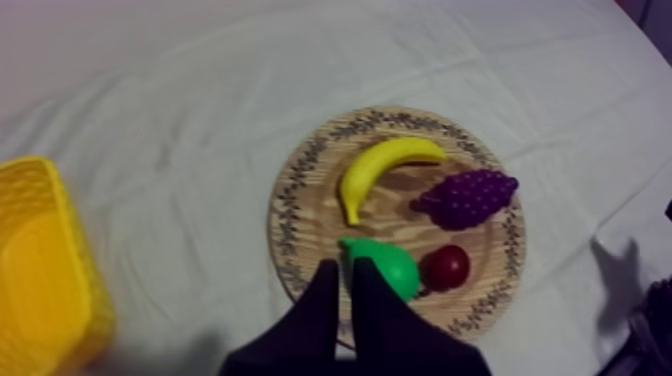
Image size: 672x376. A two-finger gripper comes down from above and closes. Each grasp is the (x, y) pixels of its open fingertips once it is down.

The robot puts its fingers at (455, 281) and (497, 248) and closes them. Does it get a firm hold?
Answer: No

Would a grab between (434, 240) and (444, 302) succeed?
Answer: Yes

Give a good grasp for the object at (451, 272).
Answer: [[429, 245], [457, 297]]

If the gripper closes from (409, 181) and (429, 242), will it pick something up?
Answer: No

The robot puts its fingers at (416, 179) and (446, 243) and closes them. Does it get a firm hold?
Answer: No

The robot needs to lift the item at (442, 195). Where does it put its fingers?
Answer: [[462, 169], [484, 233]]

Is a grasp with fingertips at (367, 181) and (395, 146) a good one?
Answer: No

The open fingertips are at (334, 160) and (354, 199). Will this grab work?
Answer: No

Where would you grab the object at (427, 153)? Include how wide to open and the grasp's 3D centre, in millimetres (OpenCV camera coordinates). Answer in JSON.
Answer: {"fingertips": [[362, 146], [401, 180]], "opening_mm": 65, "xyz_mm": [57, -35, 484]}

